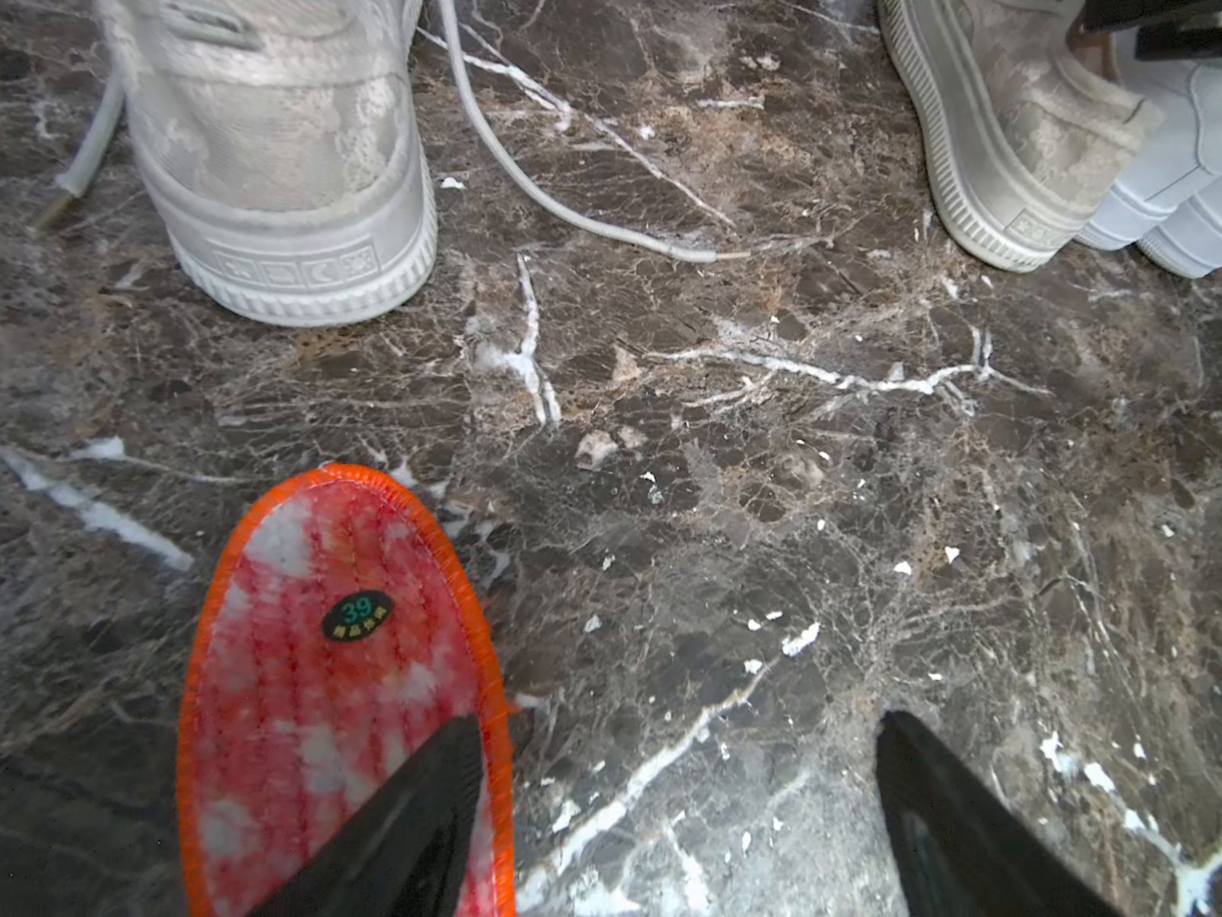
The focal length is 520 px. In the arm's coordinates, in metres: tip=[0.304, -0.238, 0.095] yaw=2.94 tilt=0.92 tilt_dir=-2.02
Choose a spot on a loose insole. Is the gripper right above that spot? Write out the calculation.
Loose insole: pixel (308, 699)
Going straight down, the gripper lands at: (593, 715)
Offset right in the image: about -0.077 m
Offset up in the image: about 0.005 m
Image right, in the arm's axes = (cos(yaw), sin(yaw)) = (cos(2.94), sin(2.94)) = (-0.980, 0.200)
Image up, in the arm's axes = (-sin(yaw), cos(yaw)) = (-0.200, -0.980)
Move = offset right * image right + offset up * image up = -0.077 * (-0.980, 0.200) + 0.005 * (-0.200, -0.980) = (0.074, -0.020) m
Target = tip + move = (0.304, -0.238) + (0.074, -0.020) = (0.378, -0.258) m
Distance to move = sqrt(0.074^2 + (-0.020)^2) = 0.077 m
Lined up (within 0.02 m)? 0.077 >= 0.02, so no
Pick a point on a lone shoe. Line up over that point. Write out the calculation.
Lone shoe: pixel (282, 159)
Going straight down, the gripper lands at: (593, 715)
Offset right in the image: about -0.099 m
Offset up in the image: about 0.123 m
Image right, in the arm's axes = (cos(yaw), sin(yaw)) = (cos(2.94), sin(2.94)) = (-0.980, 0.200)
Image up, in the arm's axes = (-sin(yaw), cos(yaw)) = (-0.200, -0.980)
Move = offset right * image right + offset up * image up = -0.099 * (-0.980, 0.200) + 0.123 * (-0.200, -0.980) = (0.072, -0.140) m
Target = tip + move = (0.304, -0.238) + (0.072, -0.140) = (0.376, -0.378) m
Distance to move = sqrt(0.072^2 + (-0.140)^2) = 0.157 m
Lined up before the move (within 0.02 m)? 0.157 >= 0.02, so no
